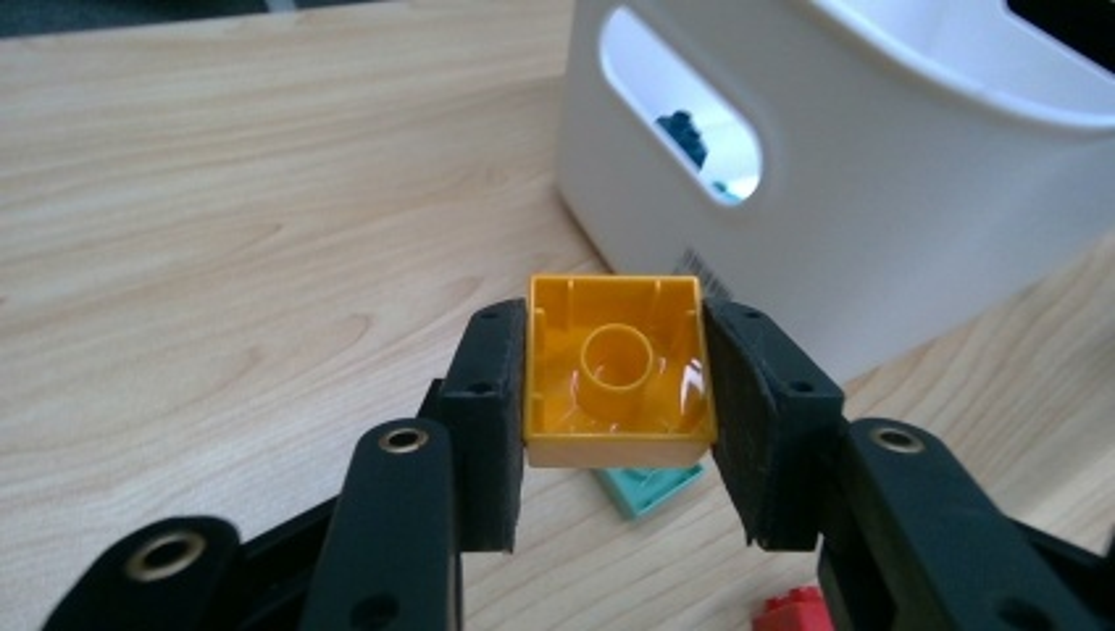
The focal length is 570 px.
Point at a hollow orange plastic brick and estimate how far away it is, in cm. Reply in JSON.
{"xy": [616, 403], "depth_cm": 9.6}
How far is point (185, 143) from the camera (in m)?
0.27
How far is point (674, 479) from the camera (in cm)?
20.3
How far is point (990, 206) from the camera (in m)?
0.13
